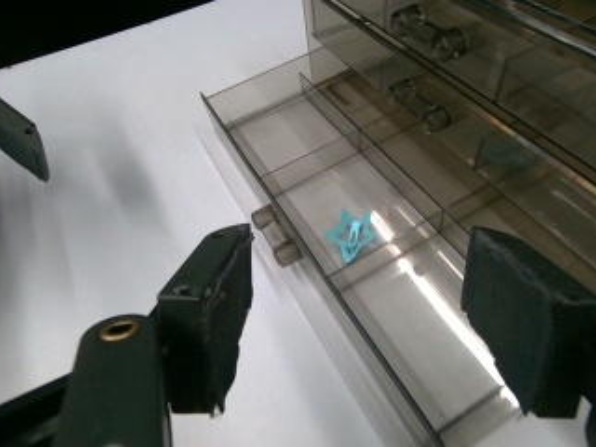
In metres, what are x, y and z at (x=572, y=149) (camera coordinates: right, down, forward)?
(0.090, -0.024, 0.127)

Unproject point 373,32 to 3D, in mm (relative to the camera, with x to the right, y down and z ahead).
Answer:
(38, -95, 199)

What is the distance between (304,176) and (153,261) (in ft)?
0.31

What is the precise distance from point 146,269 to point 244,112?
122 millimetres

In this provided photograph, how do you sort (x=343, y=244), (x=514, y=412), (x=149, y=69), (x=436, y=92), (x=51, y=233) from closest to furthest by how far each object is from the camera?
(x=514, y=412) < (x=436, y=92) < (x=343, y=244) < (x=51, y=233) < (x=149, y=69)

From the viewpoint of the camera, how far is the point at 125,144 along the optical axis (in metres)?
0.29

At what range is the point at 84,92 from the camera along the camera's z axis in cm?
34.0

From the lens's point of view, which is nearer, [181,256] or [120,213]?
[181,256]

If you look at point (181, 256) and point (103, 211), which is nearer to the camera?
point (181, 256)

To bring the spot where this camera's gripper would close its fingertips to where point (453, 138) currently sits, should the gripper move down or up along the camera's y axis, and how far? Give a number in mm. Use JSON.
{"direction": "up", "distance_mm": 45}

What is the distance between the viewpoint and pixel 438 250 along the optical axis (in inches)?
7.62

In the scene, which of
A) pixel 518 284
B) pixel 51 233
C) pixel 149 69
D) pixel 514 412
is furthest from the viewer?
pixel 149 69

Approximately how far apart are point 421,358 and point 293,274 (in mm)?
71

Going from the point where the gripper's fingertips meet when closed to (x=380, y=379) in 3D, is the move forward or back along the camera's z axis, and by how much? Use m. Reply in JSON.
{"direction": "forward", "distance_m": 0.050}

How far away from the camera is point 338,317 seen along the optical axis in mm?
181

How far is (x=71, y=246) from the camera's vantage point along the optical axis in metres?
0.23

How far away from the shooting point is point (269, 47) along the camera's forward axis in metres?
0.34

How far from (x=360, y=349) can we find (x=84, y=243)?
0.17 metres

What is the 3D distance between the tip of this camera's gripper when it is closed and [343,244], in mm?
94

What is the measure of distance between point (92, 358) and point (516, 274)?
0.07 m

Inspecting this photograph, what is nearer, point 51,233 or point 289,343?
point 289,343

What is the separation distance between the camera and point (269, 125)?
27.4cm

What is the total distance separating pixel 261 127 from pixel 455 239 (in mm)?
147

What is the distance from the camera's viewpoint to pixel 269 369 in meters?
0.17

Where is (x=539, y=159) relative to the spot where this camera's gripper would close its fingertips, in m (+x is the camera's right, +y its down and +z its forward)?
(0.072, -0.030, 0.029)

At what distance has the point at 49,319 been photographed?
207mm

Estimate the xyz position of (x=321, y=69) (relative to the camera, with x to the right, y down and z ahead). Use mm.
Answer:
(16, -106, 277)
